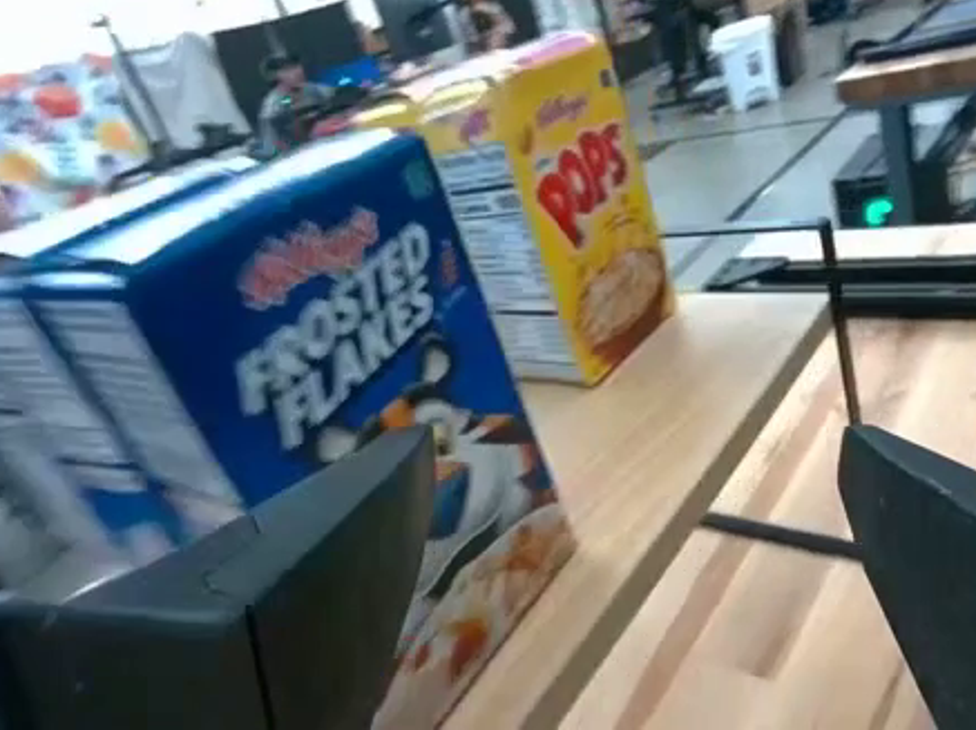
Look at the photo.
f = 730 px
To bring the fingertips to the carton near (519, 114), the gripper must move 1.3 in left, 1.6 in up and 6.5 in forward.
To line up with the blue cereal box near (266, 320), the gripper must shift left.
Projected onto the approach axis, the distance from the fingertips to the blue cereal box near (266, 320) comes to 1.1 in.
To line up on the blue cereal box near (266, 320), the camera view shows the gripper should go up.
